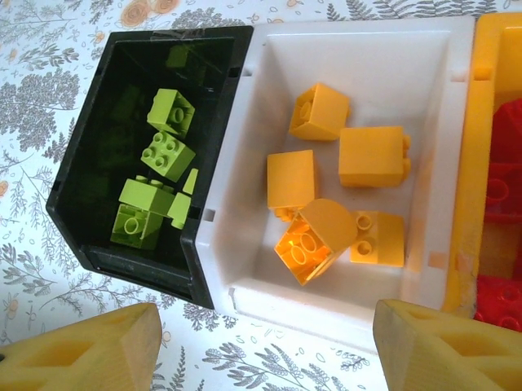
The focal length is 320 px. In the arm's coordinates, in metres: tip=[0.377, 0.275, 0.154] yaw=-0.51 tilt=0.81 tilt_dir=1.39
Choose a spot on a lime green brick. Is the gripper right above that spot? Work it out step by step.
Lime green brick: pixel (167, 155)
Going straight down, the gripper lands at: (319, 308)
Gap right in the picture ≈ -0.121 m
Gap up in the picture ≈ 0.122 m
Picture right, in the arm's axes = (cos(yaw), sin(yaw)) = (cos(-0.51), sin(-0.51)) = (0.873, -0.488)
Picture up, in the arm's axes = (-sin(yaw), cos(yaw)) = (0.488, 0.873)
Move = gap right × picture right + gap up × picture up = -0.121 × (0.873, -0.488) + 0.122 × (0.488, 0.873) = (-0.046, 0.166) m
Goal = tip + move = (0.377, 0.275) + (-0.046, 0.166) = (0.331, 0.441) m
Length of the move = √((-0.046)² + 0.166²) = 0.172 m
Lined up (within 0.02 m)? 0.172 ≥ 0.02, so no
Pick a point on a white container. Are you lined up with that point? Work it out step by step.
White container: pixel (401, 69)
Going straight down, the gripper lands at: (319, 308)
Gap right in the picture ≈ 0.061 m
Gap up in the picture ≈ 0.136 m
Picture right, in the arm's axes = (cos(yaw), sin(yaw)) = (cos(-0.51), sin(-0.51)) = (0.873, -0.488)
Picture up, in the arm's axes = (-sin(yaw), cos(yaw)) = (0.488, 0.873)
Move = gap right × picture right + gap up × picture up = 0.061 × (0.873, -0.488) + 0.136 × (0.488, 0.873) = (0.120, 0.089) m
Goal = tip + move = (0.377, 0.275) + (0.120, 0.089) = (0.497, 0.364) m
Length of the move = √(0.120² + 0.089²) = 0.149 m
Lined up (within 0.02 m)? 0.149 ≥ 0.02, so no
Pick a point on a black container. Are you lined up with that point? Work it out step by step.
Black container: pixel (112, 132)
Going straight down, the gripper lands at: (319, 308)
Gap right in the picture ≈ -0.148 m
Gap up in the picture ≈ 0.131 m
Picture right, in the arm's axes = (cos(yaw), sin(yaw)) = (cos(-0.51), sin(-0.51)) = (0.873, -0.488)
Picture up, in the arm's axes = (-sin(yaw), cos(yaw)) = (0.488, 0.873)
Move = gap right × picture right + gap up × picture up = -0.148 × (0.873, -0.488) + 0.131 × (0.488, 0.873) = (-0.065, 0.187) m
Goal = tip + move = (0.377, 0.275) + (-0.065, 0.187) = (0.312, 0.462) m
Length of the move = √((-0.065)² + 0.187²) = 0.198 m
Lined up (within 0.02 m)? 0.198 ≥ 0.02, so no
